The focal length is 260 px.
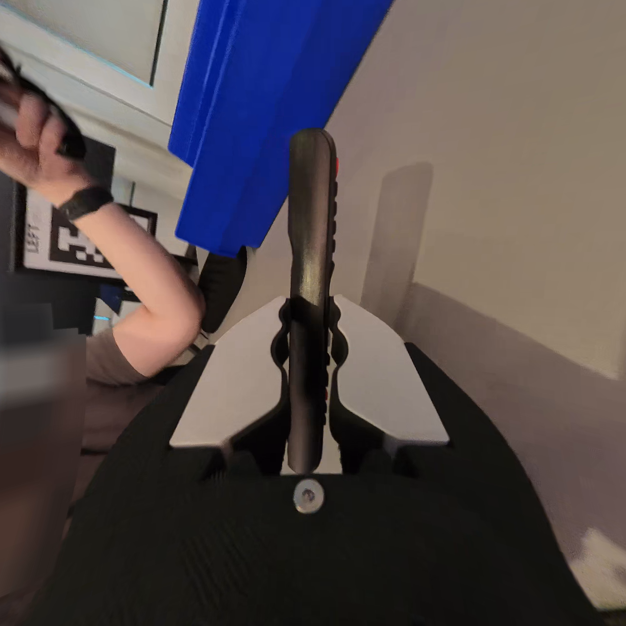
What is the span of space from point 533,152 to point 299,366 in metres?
0.153

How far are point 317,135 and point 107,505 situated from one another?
138mm

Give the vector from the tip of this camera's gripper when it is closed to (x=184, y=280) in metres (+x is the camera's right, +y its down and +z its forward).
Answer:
(-0.203, -0.045, 0.273)

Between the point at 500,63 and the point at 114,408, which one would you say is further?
the point at 114,408

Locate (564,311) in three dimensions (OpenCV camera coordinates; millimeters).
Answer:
(107, -1, 112)

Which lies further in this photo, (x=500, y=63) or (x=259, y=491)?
(x=500, y=63)

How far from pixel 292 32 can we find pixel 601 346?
26.9cm

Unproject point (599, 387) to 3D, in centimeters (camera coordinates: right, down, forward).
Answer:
(11.1, 2.9, 10.2)

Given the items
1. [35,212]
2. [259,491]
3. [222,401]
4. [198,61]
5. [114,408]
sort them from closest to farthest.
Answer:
[259,491] < [222,401] < [198,61] < [114,408] < [35,212]

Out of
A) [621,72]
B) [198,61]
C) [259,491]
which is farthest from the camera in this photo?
[198,61]

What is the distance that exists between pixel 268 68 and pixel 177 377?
24.2 centimetres

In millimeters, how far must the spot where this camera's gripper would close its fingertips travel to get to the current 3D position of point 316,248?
33

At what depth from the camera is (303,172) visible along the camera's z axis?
118 mm

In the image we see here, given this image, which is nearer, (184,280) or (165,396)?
(165,396)

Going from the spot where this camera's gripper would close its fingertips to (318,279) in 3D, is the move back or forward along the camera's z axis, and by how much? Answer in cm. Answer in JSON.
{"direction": "back", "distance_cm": 2.1}

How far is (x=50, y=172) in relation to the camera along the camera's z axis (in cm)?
30.5

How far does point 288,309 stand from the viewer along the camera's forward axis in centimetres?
12.2

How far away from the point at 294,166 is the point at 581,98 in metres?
0.129

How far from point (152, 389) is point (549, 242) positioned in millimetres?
579

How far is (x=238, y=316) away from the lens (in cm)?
37.9

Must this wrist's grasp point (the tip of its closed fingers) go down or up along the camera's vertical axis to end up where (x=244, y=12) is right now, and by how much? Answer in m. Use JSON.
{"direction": "up", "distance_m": 0.192}

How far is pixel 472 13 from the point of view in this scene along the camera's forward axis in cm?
15.6

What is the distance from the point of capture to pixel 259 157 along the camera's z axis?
0.255 m

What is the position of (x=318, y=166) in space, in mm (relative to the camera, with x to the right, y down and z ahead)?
(2, -65, 116)

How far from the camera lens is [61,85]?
5.509 feet

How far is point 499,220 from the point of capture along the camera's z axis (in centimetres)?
13.4

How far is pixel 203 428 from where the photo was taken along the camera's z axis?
6.7cm
